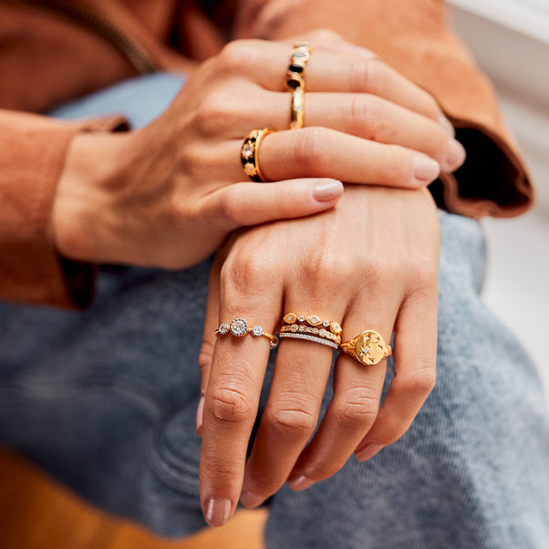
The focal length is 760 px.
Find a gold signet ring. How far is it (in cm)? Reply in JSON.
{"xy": [367, 347], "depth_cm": 25.7}
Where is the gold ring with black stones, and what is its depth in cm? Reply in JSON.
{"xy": [253, 154], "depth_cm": 28.0}
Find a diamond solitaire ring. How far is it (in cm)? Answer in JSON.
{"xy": [243, 330], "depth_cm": 25.7}
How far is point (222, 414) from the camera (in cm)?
25.4
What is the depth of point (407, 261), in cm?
26.9
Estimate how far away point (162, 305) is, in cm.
32.7
